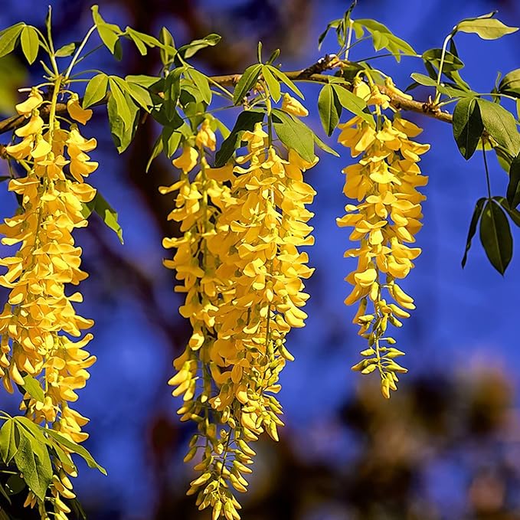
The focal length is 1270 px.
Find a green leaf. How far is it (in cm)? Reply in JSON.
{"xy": [496, 236], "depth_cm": 89.5}
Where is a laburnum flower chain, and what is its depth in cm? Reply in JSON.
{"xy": [381, 225], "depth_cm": 75.9}
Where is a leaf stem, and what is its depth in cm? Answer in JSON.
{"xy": [442, 65], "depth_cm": 82.1}
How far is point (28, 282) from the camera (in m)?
0.74
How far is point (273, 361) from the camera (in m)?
0.75
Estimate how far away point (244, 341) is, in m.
0.75
